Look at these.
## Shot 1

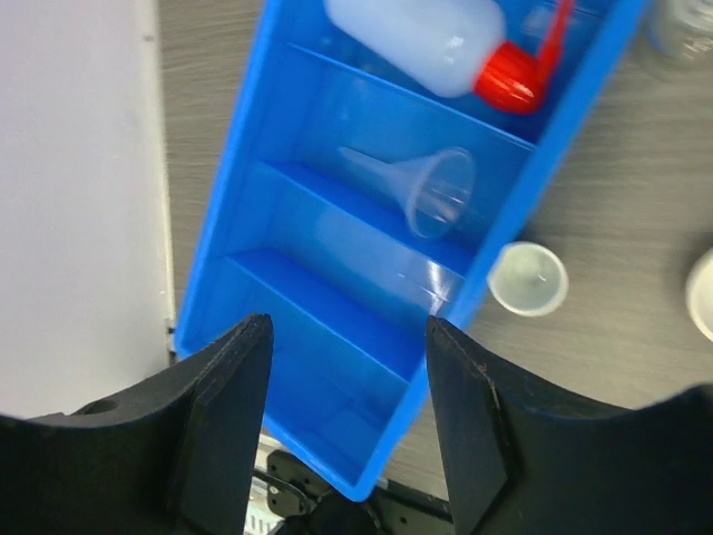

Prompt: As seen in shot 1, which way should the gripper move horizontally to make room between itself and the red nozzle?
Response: left

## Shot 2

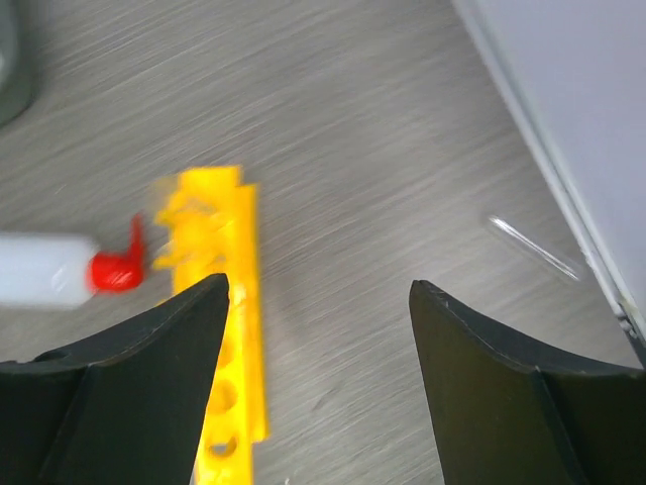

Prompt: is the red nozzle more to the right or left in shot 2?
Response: left

